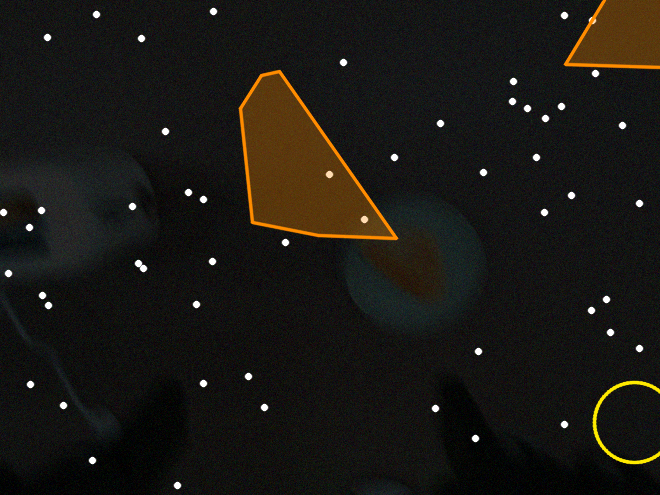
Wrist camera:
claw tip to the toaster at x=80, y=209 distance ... 42.8 centimetres
